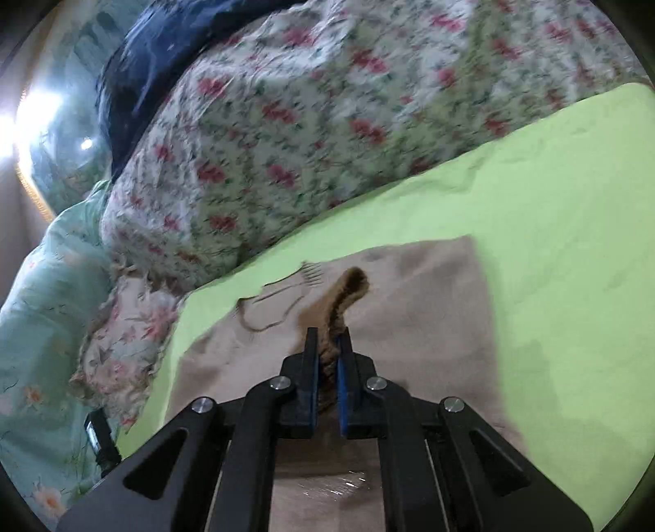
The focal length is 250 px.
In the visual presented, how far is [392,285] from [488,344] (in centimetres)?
11.0

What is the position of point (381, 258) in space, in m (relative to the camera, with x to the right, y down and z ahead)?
(0.061, -0.012, 0.267)

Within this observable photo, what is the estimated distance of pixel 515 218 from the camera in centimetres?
20.5

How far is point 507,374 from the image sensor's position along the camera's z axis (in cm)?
13.9

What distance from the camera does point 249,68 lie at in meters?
0.249

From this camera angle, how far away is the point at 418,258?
0.767 ft

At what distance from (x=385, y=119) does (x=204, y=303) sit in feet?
1.560

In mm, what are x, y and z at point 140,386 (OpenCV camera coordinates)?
(-458, 289, 448)

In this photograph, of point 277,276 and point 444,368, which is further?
point 277,276

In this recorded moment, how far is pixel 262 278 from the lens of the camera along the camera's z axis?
411 mm

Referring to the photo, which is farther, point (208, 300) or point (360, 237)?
point (208, 300)

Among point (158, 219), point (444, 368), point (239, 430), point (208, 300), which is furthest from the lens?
point (208, 300)

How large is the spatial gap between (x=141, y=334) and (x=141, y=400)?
0.573 feet

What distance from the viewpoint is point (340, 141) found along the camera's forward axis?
0.315 metres

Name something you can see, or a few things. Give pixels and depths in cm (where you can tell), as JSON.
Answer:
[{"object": "sweater", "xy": [430, 294], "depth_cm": 20.8}, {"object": "teal floral cover", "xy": [40, 327]}]

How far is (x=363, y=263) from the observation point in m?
0.283

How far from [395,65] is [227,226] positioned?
0.380 meters

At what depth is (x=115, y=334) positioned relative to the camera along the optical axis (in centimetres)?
45.6
